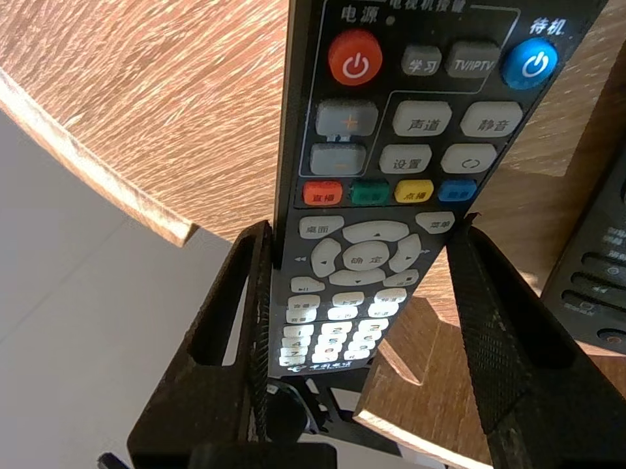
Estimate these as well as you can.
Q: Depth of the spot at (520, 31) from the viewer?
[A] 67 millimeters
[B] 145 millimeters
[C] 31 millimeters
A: A
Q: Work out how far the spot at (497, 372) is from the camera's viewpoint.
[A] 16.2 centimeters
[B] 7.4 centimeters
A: B
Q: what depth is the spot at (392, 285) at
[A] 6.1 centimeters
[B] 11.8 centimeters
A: B
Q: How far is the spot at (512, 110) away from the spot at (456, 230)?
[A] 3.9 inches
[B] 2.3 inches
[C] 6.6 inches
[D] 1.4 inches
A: D
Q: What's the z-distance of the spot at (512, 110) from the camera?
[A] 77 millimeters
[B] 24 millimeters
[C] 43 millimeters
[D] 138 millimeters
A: A
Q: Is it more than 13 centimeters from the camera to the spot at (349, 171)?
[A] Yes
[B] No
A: B
